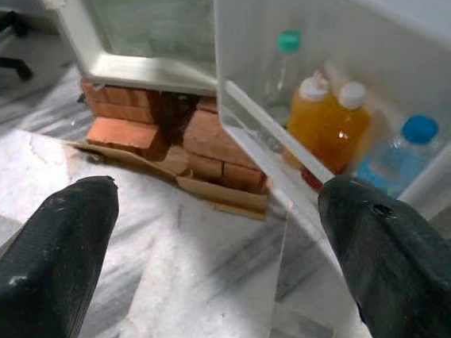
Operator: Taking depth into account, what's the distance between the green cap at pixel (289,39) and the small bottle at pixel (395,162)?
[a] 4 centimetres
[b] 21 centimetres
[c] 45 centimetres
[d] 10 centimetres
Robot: b
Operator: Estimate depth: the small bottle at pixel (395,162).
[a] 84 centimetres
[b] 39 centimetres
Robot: b
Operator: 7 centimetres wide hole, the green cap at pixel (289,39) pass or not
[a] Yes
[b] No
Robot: a
